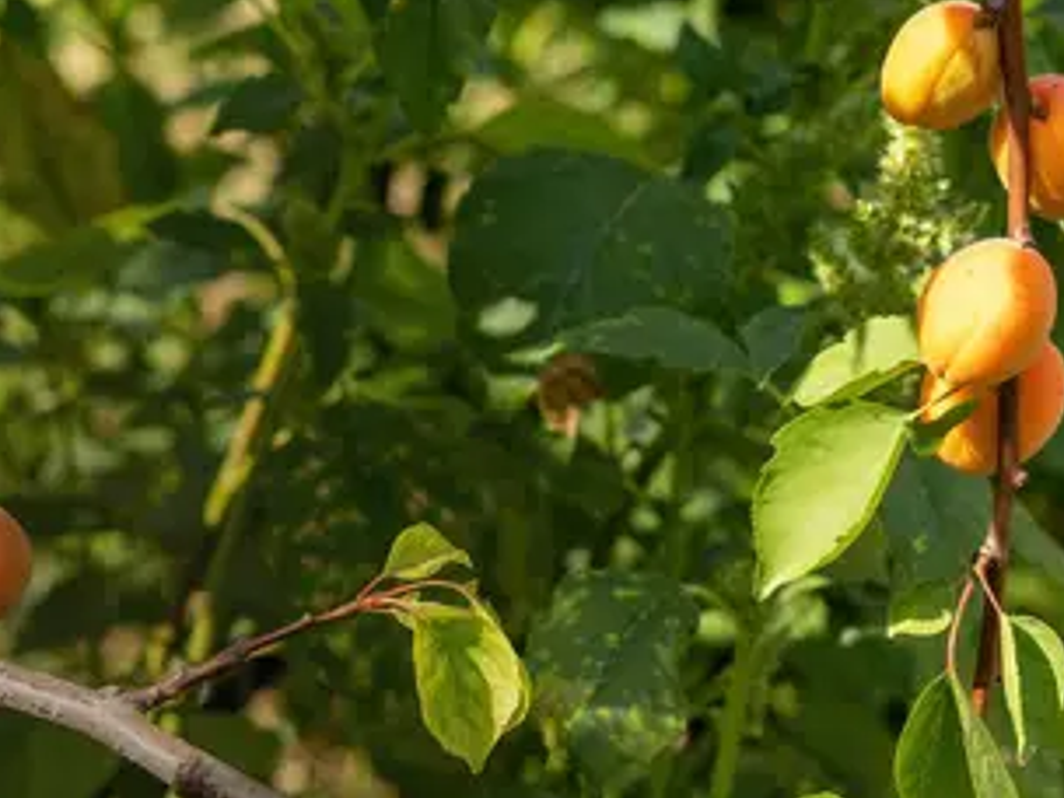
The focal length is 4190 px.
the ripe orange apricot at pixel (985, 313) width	3.9 centimeters
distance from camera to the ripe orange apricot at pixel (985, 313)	105.5 centimeters
